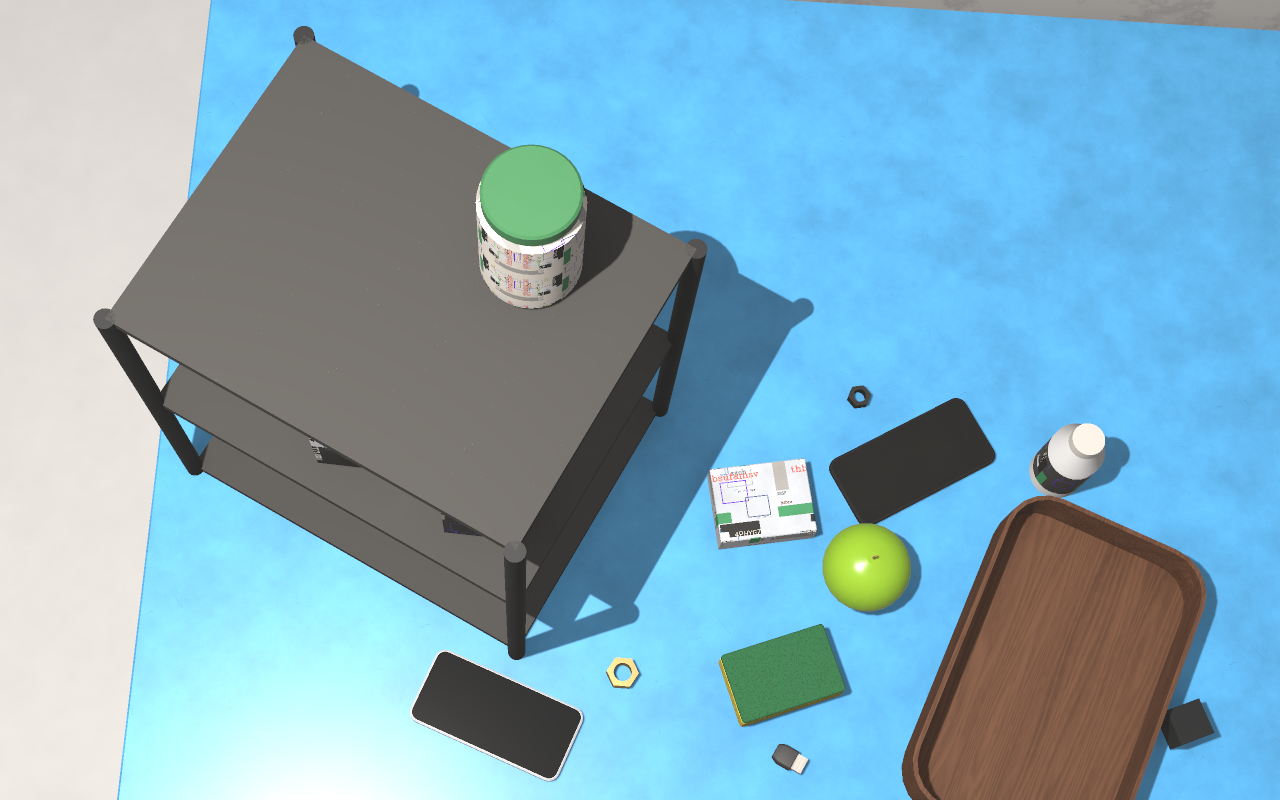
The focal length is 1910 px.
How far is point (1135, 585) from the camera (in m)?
1.80
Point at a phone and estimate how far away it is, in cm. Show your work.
Position in the image: (496, 715)
Endpoints: (423, 682), (570, 748)
Size in pixels = √((570 - 423)² + (748 - 682)²) = 161 px
Actual size ≈ 14.6 cm
Distance from the camera = focal length × actual size / size in pixels = 1910 × 14.6 / 161 = 173.2 cm
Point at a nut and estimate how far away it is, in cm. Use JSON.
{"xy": [863, 392], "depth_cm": 184.0}
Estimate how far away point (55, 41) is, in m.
2.64
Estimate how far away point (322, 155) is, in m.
1.45
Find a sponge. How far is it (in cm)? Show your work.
Position in the image: (781, 675)
Endpoints: (728, 692), (834, 657)
Size in pixels = √((834 - 728)² + (692 - 657)²) = 112 px
Actual size ≈ 10.3 cm
Distance from the camera = focal length × actual size / size in pixels = 1910 × 10.3 / 112 = 175.7 cm
